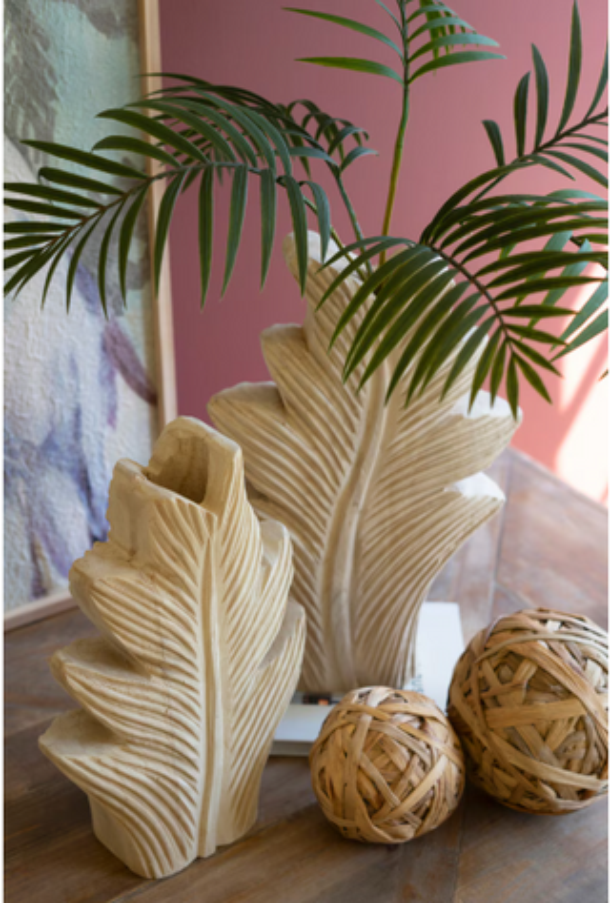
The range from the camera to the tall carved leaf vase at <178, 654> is 37.1 inches.
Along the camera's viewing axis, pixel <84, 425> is 49.8 inches out.
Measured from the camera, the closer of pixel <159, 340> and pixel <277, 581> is pixel <277, 581>.
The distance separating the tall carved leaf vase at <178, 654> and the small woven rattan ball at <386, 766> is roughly 6.3 inches.
